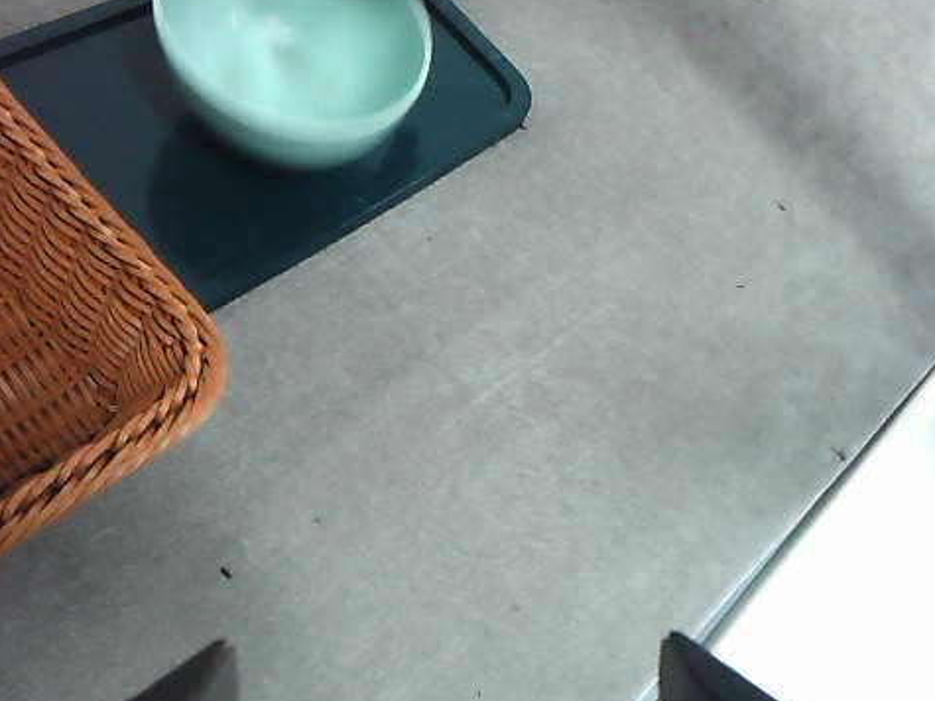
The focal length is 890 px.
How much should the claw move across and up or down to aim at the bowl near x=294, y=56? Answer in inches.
3.2 inches left, 3.8 inches up
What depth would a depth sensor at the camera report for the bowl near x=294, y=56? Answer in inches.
17.7 inches
